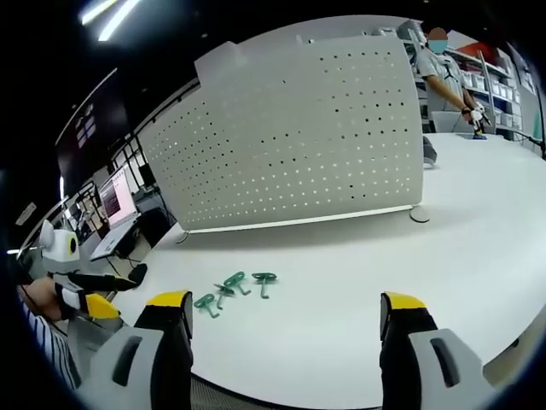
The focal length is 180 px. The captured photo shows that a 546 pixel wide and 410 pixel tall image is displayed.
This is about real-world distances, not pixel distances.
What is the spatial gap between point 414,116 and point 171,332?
41.6 cm

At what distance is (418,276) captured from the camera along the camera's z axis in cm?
20.4

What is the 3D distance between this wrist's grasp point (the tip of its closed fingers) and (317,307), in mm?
139

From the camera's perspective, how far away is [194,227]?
1.761 ft

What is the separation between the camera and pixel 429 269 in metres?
0.203

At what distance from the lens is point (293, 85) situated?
26.9 centimetres

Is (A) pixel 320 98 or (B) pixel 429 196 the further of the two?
(B) pixel 429 196

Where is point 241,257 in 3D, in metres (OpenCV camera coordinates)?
(-0.095, 0.106, 0.380)

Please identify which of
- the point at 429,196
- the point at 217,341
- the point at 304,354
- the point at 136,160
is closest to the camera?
the point at 304,354

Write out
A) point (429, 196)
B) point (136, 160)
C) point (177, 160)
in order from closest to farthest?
point (429, 196), point (177, 160), point (136, 160)

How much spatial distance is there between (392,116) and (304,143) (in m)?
0.181

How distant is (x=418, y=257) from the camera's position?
23.2cm

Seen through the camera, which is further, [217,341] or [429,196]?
[429,196]

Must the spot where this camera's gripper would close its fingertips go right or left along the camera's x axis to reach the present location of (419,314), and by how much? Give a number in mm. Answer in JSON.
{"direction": "right", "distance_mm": 57}

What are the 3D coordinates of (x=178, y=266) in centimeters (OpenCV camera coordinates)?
(-28.2, 15.4, 40.7)

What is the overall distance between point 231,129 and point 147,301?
461 mm

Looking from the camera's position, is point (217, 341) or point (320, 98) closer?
point (217, 341)

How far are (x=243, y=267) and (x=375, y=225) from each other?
0.938 feet

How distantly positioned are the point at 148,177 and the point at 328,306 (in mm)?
3134

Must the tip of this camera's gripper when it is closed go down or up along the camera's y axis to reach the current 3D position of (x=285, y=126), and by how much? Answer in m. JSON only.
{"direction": "up", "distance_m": 0.211}

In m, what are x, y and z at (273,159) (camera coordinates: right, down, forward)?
(-0.022, -0.102, 0.357)

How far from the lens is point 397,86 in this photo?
22.0cm

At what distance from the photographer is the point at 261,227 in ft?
1.520

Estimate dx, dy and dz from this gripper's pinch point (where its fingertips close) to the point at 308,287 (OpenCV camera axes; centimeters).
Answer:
(2.7, 6.8, 13.8)

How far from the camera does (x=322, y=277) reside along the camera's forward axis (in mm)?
275

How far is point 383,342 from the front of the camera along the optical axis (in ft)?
0.211

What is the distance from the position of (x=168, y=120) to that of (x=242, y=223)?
0.347 metres
